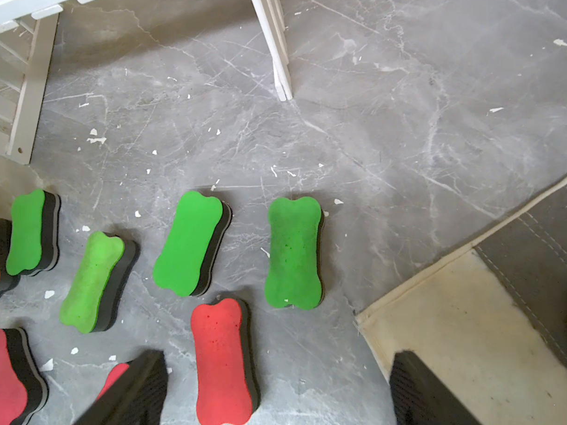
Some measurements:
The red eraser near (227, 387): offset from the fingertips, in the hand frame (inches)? 1.2 inches to the left, then 4.3 inches down, then 2.5 inches forward
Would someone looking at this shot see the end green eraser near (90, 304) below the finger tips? no
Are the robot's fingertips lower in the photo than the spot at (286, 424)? no
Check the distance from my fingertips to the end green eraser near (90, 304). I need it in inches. 8.1 inches
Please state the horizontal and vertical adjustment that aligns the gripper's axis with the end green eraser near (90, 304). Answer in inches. 5.6 inches to the left, then 3.7 inches down
